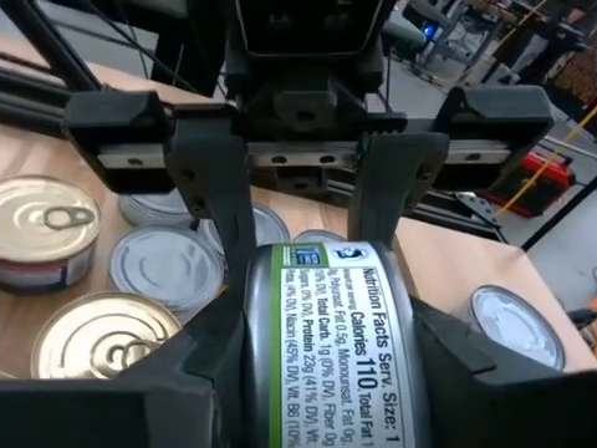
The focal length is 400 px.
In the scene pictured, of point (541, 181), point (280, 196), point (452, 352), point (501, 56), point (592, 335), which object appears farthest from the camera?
point (501, 56)

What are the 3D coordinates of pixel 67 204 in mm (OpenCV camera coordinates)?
(-173, -14, 291)

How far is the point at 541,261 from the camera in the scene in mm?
2451

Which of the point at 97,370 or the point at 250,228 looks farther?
the point at 97,370

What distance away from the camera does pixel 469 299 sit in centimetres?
34.9

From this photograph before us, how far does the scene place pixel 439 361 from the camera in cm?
7.3

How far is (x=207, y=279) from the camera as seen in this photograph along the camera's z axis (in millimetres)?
306

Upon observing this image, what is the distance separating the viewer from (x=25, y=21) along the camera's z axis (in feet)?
1.07

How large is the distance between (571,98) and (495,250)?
19.282ft

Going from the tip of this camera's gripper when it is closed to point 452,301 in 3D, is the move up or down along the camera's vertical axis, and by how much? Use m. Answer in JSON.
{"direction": "down", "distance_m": 0.055}

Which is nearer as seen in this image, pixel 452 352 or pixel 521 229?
pixel 452 352

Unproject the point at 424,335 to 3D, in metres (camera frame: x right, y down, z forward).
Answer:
(0.024, 0.021, 0.078)

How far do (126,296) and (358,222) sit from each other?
0.576 feet

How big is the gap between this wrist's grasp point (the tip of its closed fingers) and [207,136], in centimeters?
7.2

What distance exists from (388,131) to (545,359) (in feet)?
0.88

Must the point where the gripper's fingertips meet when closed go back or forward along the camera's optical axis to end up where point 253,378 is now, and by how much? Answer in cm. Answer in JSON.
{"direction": "back", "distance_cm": 3.2}

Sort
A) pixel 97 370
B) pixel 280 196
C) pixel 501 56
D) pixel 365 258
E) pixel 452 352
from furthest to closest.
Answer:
pixel 501 56 > pixel 280 196 > pixel 97 370 > pixel 365 258 > pixel 452 352

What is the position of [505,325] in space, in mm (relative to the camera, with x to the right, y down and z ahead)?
(170, 84, 340)

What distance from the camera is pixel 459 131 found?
0.527 ft

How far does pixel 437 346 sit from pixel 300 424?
0.094ft

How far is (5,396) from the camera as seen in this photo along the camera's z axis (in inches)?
1.25

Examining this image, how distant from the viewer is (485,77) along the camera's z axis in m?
4.53

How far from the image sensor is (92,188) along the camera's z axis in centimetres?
36.6

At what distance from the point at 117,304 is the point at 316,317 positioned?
20.8 cm

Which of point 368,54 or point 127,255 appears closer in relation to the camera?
point 368,54

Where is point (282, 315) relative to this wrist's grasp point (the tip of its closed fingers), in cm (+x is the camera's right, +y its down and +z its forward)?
(-0.7, 0.0, -2.6)

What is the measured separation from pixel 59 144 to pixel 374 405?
1.372 feet
